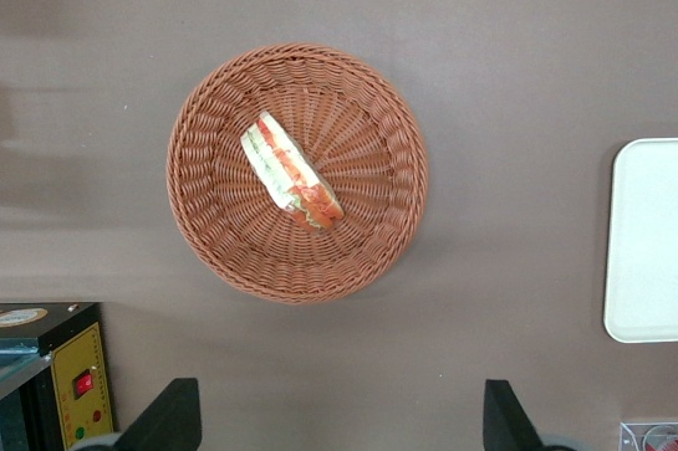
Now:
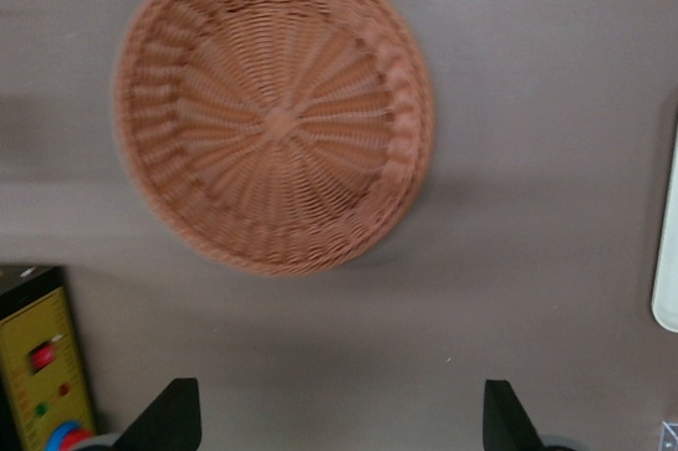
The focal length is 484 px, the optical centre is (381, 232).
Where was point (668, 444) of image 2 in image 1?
[626, 441]
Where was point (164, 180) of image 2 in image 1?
[202, 225]
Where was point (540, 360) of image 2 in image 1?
[517, 373]
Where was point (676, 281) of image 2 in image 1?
[621, 300]
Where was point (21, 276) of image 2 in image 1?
[68, 310]
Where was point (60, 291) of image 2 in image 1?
[96, 326]
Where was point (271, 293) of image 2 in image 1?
[287, 322]
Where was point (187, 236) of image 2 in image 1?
[222, 272]
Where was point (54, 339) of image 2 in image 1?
[91, 369]
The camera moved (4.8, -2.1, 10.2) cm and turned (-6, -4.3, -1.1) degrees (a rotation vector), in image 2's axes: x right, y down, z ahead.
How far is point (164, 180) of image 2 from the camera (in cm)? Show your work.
In image 1: (202, 225)
Lens distortion: small
With the camera's turn undone = (202, 225) rotated by (6, 4.3, 1.1) degrees = (242, 172)
Disparity in x = 242 - 164 = 78 px
Pixels from centre = 242 - 381 = -139 px
Depth = (focal length × move right - pixels from centre × move ahead) / disparity = (484 × 4.8 - (-139) × 10.2) / 78 = (2323.2 - (-1417.8)) / 78 = 3741 / 78 = 48.0 cm
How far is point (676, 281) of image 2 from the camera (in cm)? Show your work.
In image 1: (621, 300)
Lens distortion: small
With the camera's turn undone = (621, 300) rotated by (6, 4.3, 1.1) degrees = (664, 256)
Disparity in y = 256 - 281 = -25 px
Pixels from centre = 256 - 232 = 24 px
Depth = (focal length × move down - pixels from centre × move ahead) / disparity = (484 × (-2.1) - 24 × 10.2) / (-25) = (-1016.4 - 244.8) / (-25) = -1261.2 / (-25) = 50.4 cm
